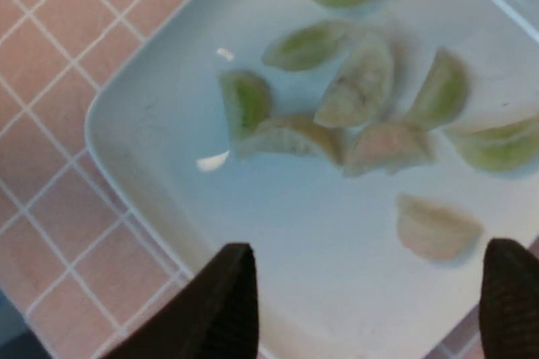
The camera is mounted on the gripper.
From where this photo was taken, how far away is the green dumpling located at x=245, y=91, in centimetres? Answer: 35.5 cm.
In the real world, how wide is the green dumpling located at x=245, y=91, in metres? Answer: 0.028 m.
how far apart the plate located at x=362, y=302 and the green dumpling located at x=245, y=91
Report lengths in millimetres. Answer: 137 mm.
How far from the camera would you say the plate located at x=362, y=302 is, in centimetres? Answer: 32.7 cm.
